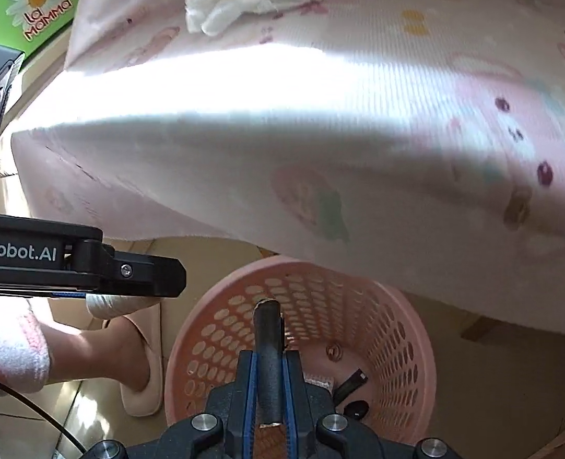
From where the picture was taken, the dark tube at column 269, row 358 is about 11 cm away.
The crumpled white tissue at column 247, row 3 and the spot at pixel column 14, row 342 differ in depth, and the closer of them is the crumpled white tissue at column 247, row 3.
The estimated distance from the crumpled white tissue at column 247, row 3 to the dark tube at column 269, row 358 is 18 cm.
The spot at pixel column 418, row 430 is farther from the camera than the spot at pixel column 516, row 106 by 12 cm.
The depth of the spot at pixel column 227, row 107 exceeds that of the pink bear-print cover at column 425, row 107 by 2 cm.
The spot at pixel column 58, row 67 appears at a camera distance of 35 cm.
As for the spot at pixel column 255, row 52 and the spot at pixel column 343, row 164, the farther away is the spot at pixel column 255, row 52.
